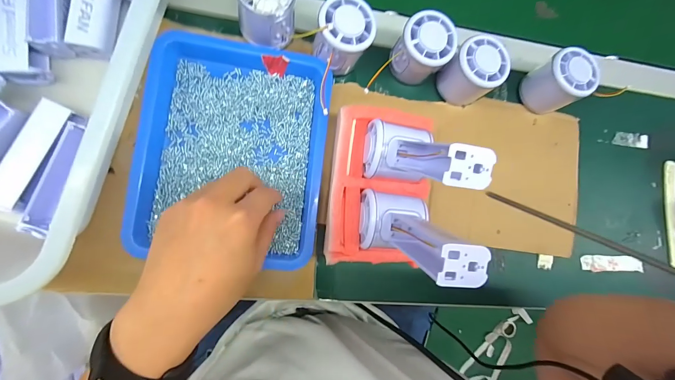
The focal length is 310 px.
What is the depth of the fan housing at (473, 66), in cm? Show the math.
Edge pixels: (437, 91), (506, 48)
Actual size ≈ 8.9 cm
Size in the image = √((506 - 437)² + (91 - 48)²) = 81 px
Depth = focal length · actual size / size in the image = 310 · 8.9 / 81 = 34.1 cm
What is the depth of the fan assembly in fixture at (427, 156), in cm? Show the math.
Edge pixels: (364, 147), (496, 162)
Actual size ≈ 10.7 cm
Size in the image = √((496 - 364)² + (162 - 147)²) = 133 px
Depth = focal length · actual size / size in the image = 310 · 10.7 / 133 = 24.9 cm
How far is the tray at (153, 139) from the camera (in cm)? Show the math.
Edge pixels: (181, 30), (144, 258)
Actual size ≈ 23.3 cm
Size in the image = √((181 - 144)² + (258 - 30)²) = 231 px
Depth = focal length · actual size / size in the image = 310 · 23.3 / 231 = 31.3 cm
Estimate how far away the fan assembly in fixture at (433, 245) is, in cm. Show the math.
Edge pixels: (360, 206), (487, 269)
Actual size ≈ 11.1 cm
Size in the image = √((487 - 360)² + (269 - 206)²) = 142 px
Depth = focal length · actual size / size in the image = 310 · 11.1 / 142 = 24.2 cm
